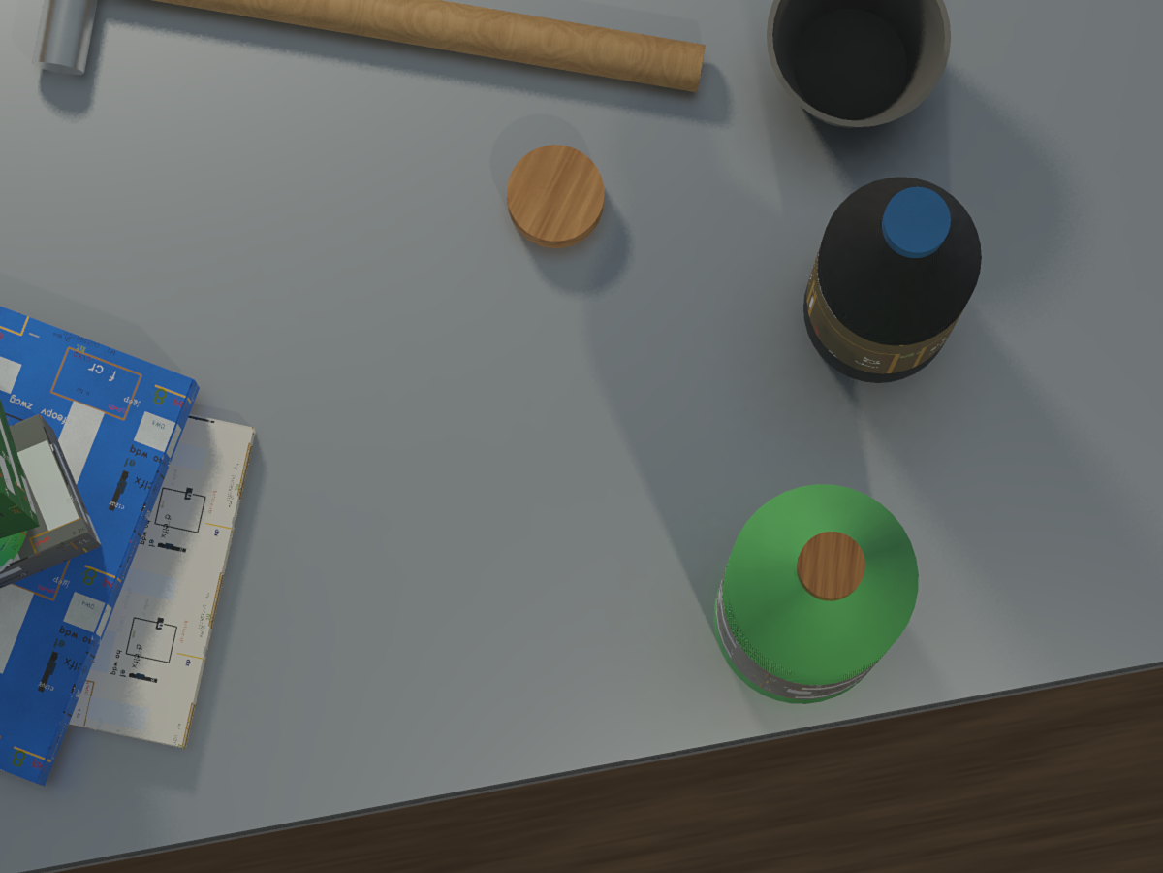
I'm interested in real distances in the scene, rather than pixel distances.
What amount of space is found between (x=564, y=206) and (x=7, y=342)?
0.288 meters

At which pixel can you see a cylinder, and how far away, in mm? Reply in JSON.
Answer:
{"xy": [555, 196], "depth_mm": 2632}

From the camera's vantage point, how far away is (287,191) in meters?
2.658

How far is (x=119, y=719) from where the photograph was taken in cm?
261.0

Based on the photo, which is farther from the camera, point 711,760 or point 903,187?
point 711,760

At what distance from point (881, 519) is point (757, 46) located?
1.195 ft

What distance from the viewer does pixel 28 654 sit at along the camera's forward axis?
8.458ft

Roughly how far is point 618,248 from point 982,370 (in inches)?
7.65

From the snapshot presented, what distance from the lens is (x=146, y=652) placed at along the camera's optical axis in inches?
102.92

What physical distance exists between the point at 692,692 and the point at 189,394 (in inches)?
11.58

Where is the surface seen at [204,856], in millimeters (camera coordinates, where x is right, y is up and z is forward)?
(-238, -264, 3294)

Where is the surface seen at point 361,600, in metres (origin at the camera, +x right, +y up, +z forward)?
(-0.111, -0.083, 2.635)

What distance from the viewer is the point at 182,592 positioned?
261.7 cm

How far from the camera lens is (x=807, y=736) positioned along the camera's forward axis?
3303 millimetres

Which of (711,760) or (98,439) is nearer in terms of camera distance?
(98,439)

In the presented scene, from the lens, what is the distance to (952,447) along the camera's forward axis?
2.644m

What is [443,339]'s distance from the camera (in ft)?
8.693

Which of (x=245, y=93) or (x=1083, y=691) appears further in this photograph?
(x=1083, y=691)
